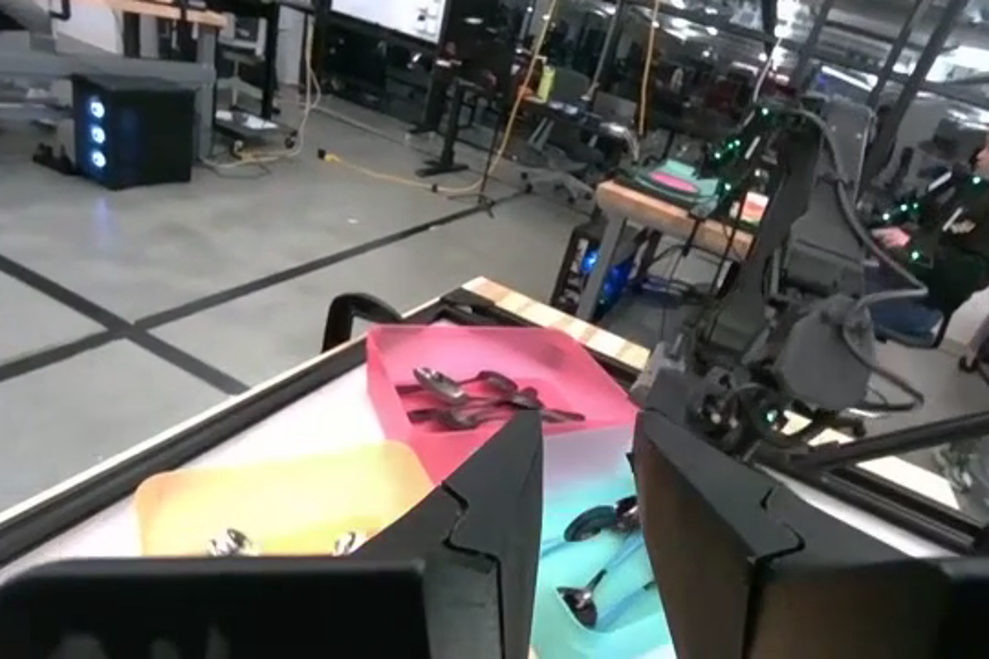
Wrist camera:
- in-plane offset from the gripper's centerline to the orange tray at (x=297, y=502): Left by 186 mm, down by 210 mm.
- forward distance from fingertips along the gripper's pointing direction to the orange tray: 272 mm.
